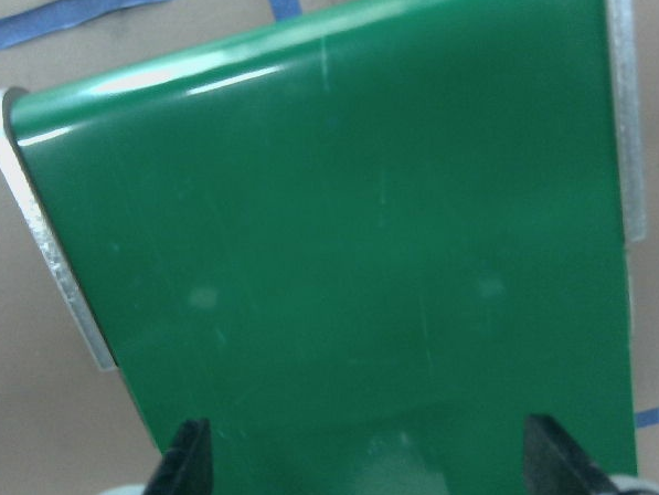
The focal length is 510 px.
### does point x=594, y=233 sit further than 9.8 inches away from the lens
No

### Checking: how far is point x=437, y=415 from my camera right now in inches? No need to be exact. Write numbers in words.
Six inches

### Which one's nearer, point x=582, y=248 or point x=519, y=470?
Point x=582, y=248

